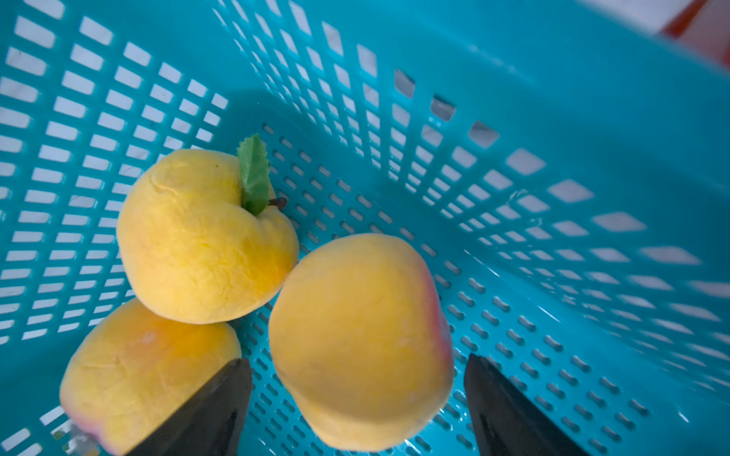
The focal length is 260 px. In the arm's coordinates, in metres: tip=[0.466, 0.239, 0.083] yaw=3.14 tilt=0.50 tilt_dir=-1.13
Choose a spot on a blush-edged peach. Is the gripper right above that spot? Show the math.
Blush-edged peach: pixel (359, 339)
Going straight down, the gripper lands at: (358, 373)
Gap right in the picture: about 0.002 m
Gap up in the picture: about 0.016 m
Picture right, in the arm's axes = (cos(yaw), sin(yaw)) = (cos(3.14), sin(3.14)) = (-1.000, 0.002)
Picture up, in the arm's axes = (-sin(yaw), cos(yaw)) = (-0.002, -1.000)
Move = gap right * picture right + gap up * picture up = 0.002 * (-1.000, 0.002) + 0.016 * (-0.002, -1.000) = (-0.002, -0.016) m
Target = tip + move = (0.466, 0.239) + (-0.002, -0.016) = (0.464, 0.223) m
Length of the move = sqrt((-0.002)^2 + (-0.016)^2) = 0.016 m
Lined up (within 0.02 m)? 0.016 < 0.02, so yes
